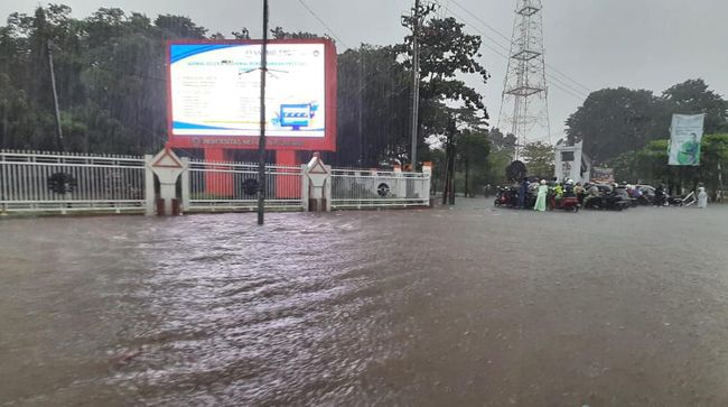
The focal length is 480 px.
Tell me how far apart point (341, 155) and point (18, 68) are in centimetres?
1933

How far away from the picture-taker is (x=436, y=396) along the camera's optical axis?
283 centimetres

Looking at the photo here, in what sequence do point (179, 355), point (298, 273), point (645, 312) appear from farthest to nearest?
point (298, 273) → point (645, 312) → point (179, 355)

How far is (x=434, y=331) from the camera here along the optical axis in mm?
3932

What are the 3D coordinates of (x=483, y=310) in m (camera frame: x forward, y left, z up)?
(4.54, -1.13, -1.01)

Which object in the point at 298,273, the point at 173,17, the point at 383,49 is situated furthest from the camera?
the point at 173,17

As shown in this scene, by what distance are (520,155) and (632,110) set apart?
33235mm

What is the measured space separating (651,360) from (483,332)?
3.92ft

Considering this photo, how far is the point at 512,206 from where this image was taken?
2236cm

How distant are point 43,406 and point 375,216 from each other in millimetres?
12240

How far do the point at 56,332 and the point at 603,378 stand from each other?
3.95 meters

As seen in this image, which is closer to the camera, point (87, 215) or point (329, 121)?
point (87, 215)

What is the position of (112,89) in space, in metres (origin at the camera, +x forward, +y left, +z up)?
(27.64, 14.52, 6.60)

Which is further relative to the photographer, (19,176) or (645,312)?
(19,176)

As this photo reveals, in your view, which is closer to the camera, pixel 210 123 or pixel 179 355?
pixel 179 355

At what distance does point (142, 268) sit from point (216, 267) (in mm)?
879

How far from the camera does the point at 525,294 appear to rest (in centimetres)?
518

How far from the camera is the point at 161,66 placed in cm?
2927

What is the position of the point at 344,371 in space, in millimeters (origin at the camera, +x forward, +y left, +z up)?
(3152, 129, -1106)

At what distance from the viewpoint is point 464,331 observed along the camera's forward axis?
155 inches

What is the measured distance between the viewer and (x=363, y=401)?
2756 mm

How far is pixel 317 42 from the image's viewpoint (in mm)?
19406

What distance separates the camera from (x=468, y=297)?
4973mm
